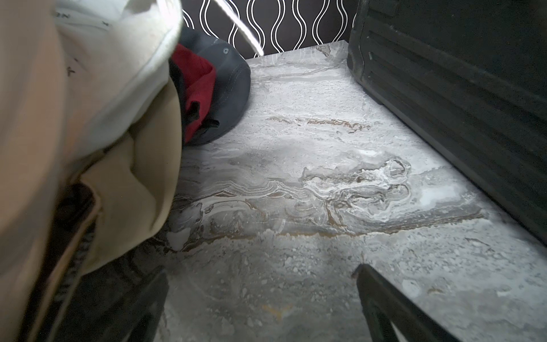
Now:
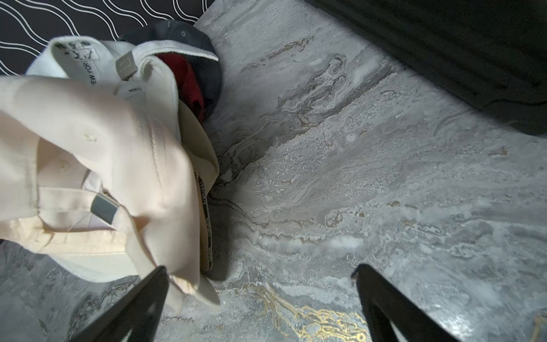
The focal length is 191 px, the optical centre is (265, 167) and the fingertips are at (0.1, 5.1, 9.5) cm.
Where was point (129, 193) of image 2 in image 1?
out of view
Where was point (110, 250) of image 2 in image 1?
out of view
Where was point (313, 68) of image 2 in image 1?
[363, 158]
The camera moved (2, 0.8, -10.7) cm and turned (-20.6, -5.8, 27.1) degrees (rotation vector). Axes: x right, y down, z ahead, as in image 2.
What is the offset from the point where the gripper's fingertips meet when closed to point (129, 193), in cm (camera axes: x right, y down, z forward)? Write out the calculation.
In image 1: out of view, so can't triangulate
Depth by eye ≈ 15.4 cm
Right of the camera = (x - centre x) * depth / focal length = (129 - 265) * 15.4 / 191 = -11.0 cm
Down from the camera = (y - centre y) * depth / focal length = (193 - 167) * 15.4 / 191 = 2.1 cm
Offset = (right, down, depth) - fingertips = (-11.0, 2.1, 15.4) - (0.1, 5.1, 9.5) = (-11.1, -3.0, 5.9) cm
Would the fingertips close on that exact spot? no
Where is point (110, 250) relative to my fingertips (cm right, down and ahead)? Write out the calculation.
In image 1: out of view, so can't triangulate
Depth by eye ≈ 20.3 cm
Right of the camera ≈ -16.4 cm
Down from the camera ≈ 8.3 cm
Offset = (right, down, depth) - fingertips = (-16.4, 8.3, 20.3) - (0.1, 5.1, 9.5) = (-16.5, 3.2, 10.8) cm
Would the fingertips close on that exact spot? no
